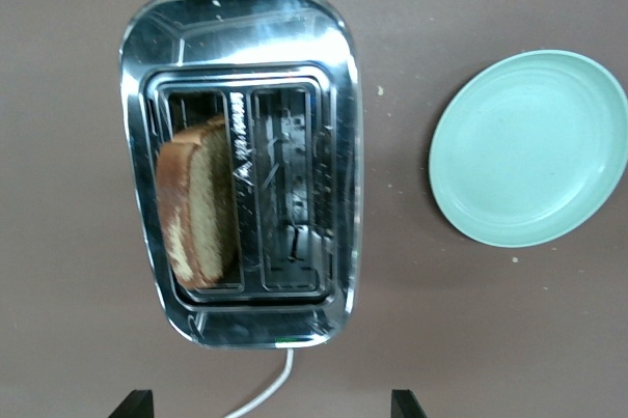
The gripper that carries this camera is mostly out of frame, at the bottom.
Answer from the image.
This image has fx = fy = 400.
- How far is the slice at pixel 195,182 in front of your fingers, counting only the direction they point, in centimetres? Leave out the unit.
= 9
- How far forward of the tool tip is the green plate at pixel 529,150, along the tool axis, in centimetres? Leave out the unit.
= 27
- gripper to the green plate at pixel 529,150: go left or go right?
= right
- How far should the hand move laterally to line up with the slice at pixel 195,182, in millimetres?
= 53 left
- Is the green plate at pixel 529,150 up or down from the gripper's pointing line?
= up
